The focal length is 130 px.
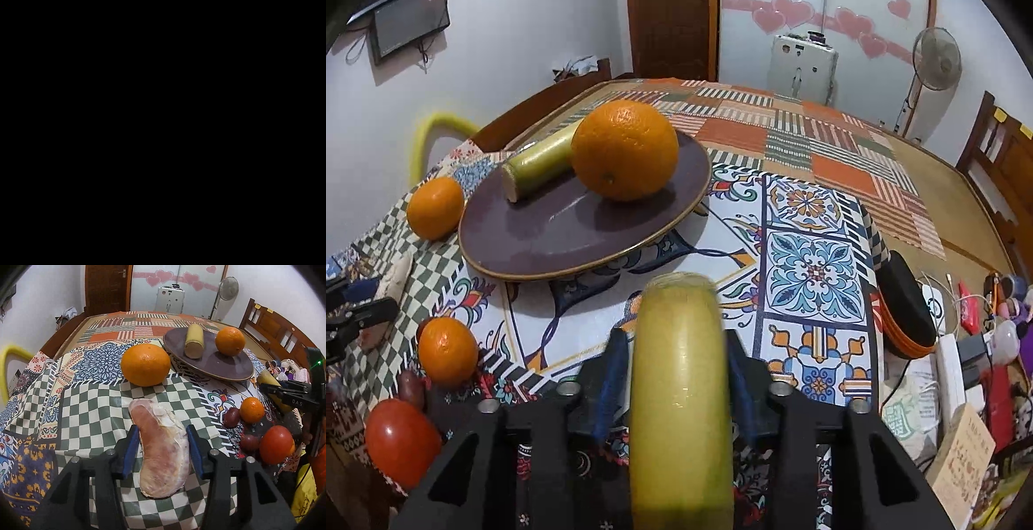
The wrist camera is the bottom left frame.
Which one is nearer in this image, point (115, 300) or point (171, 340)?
point (171, 340)

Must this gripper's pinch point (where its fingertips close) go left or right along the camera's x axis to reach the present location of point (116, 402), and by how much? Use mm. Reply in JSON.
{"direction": "left", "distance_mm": 54}

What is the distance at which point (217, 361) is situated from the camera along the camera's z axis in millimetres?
217

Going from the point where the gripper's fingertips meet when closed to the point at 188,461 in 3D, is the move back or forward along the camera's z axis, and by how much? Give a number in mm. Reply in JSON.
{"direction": "back", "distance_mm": 38}

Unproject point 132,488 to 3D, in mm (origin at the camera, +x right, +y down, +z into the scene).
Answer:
(-28, 82, 88)

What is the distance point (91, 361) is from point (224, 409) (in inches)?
8.97

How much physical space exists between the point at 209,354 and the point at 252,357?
19.6 centimetres

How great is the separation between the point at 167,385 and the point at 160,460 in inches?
4.18

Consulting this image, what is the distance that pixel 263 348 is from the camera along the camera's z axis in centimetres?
101.5

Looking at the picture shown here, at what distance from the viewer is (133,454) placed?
0.089 m

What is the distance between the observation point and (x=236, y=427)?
0.139 metres

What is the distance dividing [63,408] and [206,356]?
0.253m

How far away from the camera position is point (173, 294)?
1217 mm

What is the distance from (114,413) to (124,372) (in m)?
0.048

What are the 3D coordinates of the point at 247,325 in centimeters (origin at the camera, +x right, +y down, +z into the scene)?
(111.9, -95.8, 118.9)

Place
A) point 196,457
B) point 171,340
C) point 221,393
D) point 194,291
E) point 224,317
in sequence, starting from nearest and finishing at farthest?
point 196,457, point 221,393, point 171,340, point 194,291, point 224,317

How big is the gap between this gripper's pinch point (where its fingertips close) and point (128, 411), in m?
0.044

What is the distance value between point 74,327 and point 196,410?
3.384ft

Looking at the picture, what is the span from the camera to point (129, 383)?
0.168m

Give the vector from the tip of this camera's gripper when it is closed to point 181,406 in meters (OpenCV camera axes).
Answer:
(0.023, -0.022, 0.022)

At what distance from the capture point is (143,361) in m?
0.133

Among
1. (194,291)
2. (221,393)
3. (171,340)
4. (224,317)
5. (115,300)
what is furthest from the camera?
(115,300)

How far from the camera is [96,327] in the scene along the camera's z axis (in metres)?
0.710

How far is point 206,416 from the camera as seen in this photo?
147 millimetres

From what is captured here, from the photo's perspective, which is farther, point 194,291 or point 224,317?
point 224,317

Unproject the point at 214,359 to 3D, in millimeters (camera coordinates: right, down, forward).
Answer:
(97, -71, 218)
